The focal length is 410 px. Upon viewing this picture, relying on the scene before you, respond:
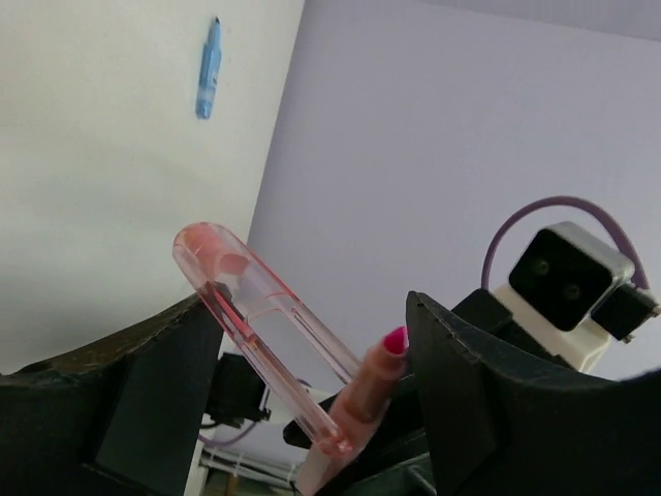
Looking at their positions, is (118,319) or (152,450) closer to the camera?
(152,450)

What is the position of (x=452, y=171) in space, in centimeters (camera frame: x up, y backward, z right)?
(16.1, -80.6, 24.3)

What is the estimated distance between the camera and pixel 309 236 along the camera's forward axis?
32.65 inches

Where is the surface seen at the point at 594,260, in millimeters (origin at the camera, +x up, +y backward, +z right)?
(-4, -181, 119)

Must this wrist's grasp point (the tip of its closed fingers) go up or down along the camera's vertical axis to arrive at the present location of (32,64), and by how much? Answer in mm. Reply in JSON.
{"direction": "up", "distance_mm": 136}

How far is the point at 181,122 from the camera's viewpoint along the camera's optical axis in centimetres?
45.2

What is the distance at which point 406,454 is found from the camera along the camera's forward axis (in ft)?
0.424

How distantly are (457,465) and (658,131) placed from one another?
3.086 feet

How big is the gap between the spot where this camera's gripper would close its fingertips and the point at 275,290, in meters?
0.024

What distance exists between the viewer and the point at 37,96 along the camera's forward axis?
0.868 feet

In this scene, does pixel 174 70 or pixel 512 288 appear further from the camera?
pixel 174 70

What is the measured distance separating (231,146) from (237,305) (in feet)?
1.750

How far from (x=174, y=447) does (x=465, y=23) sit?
934mm

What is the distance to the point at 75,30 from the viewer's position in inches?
11.13

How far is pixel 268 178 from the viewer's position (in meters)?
0.842

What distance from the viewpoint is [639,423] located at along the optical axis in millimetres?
41

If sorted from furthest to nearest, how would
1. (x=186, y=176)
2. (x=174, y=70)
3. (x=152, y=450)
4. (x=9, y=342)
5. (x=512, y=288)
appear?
(x=186, y=176) → (x=174, y=70) → (x=9, y=342) → (x=512, y=288) → (x=152, y=450)

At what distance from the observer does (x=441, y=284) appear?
798mm

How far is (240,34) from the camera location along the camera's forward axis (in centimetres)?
54.7

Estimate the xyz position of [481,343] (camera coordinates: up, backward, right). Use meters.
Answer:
(-0.021, -0.093, 0.035)

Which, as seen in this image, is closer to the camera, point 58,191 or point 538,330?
point 538,330

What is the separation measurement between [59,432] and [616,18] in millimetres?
992

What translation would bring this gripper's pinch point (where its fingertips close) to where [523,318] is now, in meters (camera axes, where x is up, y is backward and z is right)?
(-0.017, -0.054, 0.103)

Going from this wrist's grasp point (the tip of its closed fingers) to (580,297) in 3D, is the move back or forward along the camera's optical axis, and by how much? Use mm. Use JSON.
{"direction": "forward", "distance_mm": 39}

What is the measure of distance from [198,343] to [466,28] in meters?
0.902

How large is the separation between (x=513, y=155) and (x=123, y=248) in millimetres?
715

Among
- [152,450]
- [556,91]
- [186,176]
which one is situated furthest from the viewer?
[556,91]
